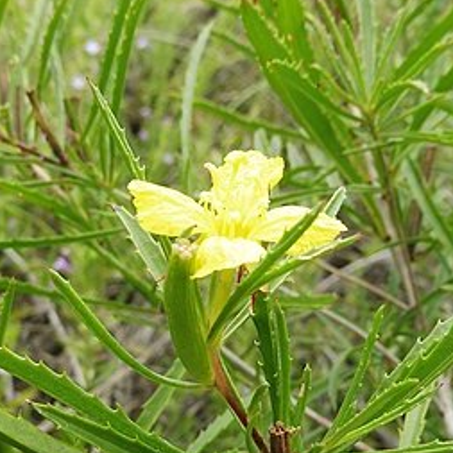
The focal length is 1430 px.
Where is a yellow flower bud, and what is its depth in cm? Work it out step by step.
Location: (187, 314)
Edges: (176, 242), (199, 382)
Apparent span = sqrt((199 - 176)^2 + (382 - 242)^2) = 142 px
True span: about 2.1 cm
Depth = focal length * true span / apparent span = 1430 * 2.1 / 142 = 21.1 cm
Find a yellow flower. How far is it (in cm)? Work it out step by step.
Location: (230, 213)
Edges: (136, 208), (346, 228)
Apparent span = sqrt((346 - 136)^2 + (228 - 208)^2) = 211 px
True span: about 3.3 cm
Depth = focal length * true span / apparent span = 1430 * 3.3 / 211 = 22.4 cm
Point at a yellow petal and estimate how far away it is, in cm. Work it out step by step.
Location: (290, 219)
Edges: (256, 226), (342, 231)
Apparent span = sqrt((342 - 256)^2 + (231 - 226)^2) = 86 px
True span: about 1.3 cm
Depth = focal length * true span / apparent span = 1430 * 1.3 / 86 = 21.6 cm
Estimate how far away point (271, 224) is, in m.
0.224
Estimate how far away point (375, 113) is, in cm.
30.0
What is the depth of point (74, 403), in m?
0.220
